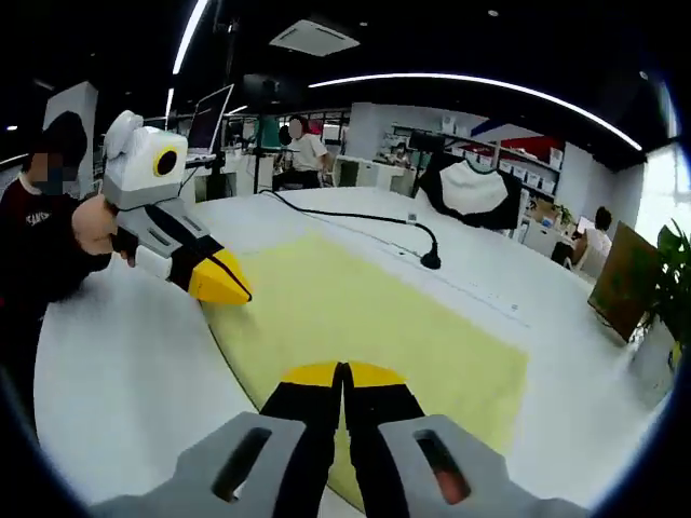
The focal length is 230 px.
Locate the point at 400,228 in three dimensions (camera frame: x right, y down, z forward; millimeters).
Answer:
(136, -72, 528)

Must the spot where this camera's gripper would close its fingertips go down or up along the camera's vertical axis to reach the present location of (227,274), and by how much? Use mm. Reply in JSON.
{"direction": "up", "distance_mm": 43}

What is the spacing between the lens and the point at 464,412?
130mm

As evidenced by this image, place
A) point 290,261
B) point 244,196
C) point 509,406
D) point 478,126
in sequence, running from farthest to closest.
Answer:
point 478,126 → point 244,196 → point 290,261 → point 509,406

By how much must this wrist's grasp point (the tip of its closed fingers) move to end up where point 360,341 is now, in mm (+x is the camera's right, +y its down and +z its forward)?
(4, 20, 68)

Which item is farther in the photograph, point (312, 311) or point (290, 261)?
point (290, 261)

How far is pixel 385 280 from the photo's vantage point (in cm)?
30.6

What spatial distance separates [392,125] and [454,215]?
5366mm

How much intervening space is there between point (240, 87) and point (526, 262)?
2.31 meters

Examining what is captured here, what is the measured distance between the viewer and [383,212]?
0.65 metres

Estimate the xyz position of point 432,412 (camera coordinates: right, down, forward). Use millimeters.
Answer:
(68, 118, 134)

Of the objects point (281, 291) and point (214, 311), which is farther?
point (281, 291)

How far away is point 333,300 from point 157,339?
0.19 meters

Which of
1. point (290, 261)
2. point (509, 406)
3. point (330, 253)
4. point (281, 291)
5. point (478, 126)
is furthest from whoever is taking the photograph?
point (478, 126)

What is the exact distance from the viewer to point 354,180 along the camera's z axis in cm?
367.8

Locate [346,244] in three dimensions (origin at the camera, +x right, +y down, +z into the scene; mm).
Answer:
(5, -24, 397)

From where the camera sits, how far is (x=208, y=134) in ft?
1.80

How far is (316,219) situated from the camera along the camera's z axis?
0.49 m

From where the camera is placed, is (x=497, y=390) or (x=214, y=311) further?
(x=214, y=311)

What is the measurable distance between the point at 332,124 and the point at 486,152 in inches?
177.52

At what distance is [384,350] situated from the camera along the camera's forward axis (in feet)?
0.62

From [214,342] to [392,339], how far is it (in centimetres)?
16.4

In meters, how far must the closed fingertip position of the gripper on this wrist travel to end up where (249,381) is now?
0.09

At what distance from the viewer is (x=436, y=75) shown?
8.406 ft

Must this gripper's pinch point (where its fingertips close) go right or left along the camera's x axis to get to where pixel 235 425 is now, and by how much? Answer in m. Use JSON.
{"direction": "left", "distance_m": 0.043}

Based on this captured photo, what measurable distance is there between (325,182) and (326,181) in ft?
0.06

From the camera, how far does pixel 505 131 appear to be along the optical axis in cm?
340.8
